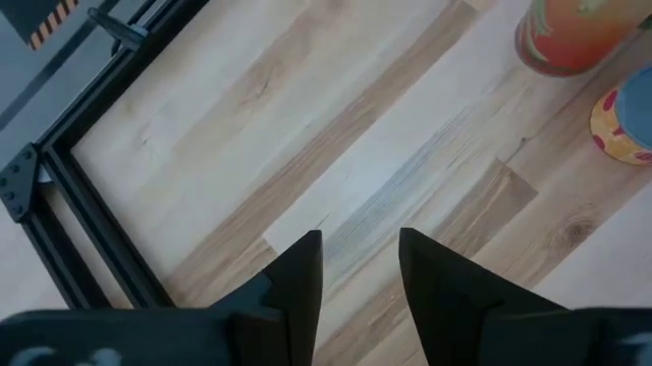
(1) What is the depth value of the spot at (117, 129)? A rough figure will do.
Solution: About 35 centimetres.
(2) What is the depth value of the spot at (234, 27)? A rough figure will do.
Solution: About 34 centimetres.
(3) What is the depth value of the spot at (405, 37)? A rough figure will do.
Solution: About 29 centimetres.
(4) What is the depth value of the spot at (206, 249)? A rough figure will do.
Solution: About 31 centimetres.
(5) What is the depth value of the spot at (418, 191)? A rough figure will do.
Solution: About 27 centimetres.
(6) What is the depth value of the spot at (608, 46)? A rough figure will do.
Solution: About 22 centimetres.
